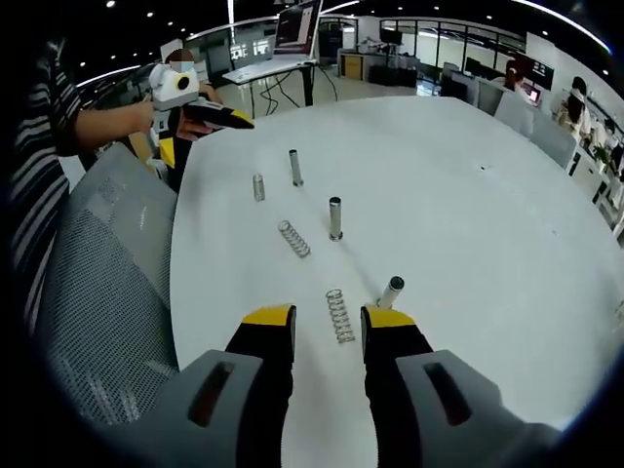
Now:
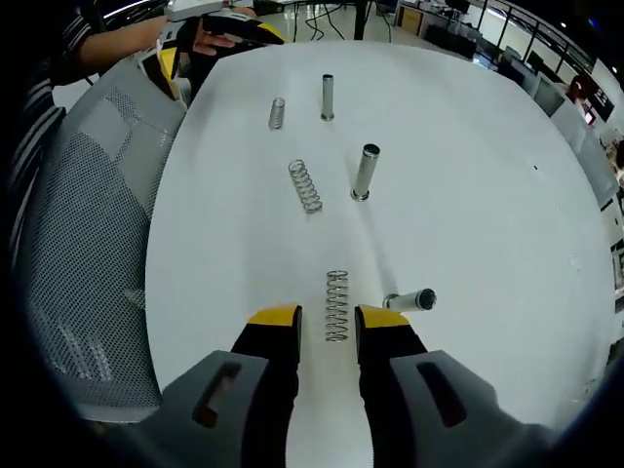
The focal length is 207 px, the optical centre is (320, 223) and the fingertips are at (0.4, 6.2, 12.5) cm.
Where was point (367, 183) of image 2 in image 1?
[338, 226]
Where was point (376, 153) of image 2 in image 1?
[339, 202]
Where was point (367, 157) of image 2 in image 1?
[333, 206]
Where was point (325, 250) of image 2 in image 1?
[319, 281]
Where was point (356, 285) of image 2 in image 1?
[350, 302]
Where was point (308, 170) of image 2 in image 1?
[293, 226]
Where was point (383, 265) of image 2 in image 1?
[368, 283]
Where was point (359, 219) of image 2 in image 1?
[341, 254]
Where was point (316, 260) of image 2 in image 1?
[314, 290]
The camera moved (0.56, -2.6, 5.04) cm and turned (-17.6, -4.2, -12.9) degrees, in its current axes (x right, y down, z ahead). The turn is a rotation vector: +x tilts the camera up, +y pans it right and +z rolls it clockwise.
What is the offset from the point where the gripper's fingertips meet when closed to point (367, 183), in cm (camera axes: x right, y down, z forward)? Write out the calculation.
Same point in image 1: (338, 226)
Lens distortion: small
Without the rotation = (338, 226) rotated by (17.6, 4.2, 12.9) degrees = (361, 167)
Parallax in y = 167 - 183 = -16 px
Pixels from centre = 167 - 223 = -56 px
Depth = (focal length * move down - pixels from centre * move ahead) / parallax = (207 * (-2.6) - (-56) * 5.04) / (-16) = (-538.2 - (-282.24)) / (-16) = -255.96 / (-16) = 16.0 cm
Right of the camera = (x - centre x) * depth / focal length = (367 - 320) * 16.0 / 207 = 3.6 cm
Down from the camera = (y - centre y) * depth / focal length = (183 - 223) * 16.0 / 207 = -3.1 cm
From the fingertips = (right, down, depth) - fingertips = (3.6, -3.1, 16.0) - (0.4, 6.2, 12.5) = (3.2, -9.3, 3.5) cm
If I closed now, would that point be between the fingertips? no
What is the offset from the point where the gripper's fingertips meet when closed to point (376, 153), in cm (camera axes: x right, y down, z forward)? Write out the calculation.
Same point in image 1: (339, 202)
Lens distortion: too large to triangulate
Depth by eye ~ 13.8 cm
Right of the camera ~ 4.0 cm
Down from the camera ~ -5.0 cm
From the fingertips = (right, down, depth) - fingertips = (4.0, -5.0, 13.8) - (0.4, 6.2, 12.5) = (3.6, -11.2, 1.3) cm
If I closed now, would that point be between the fingertips? no
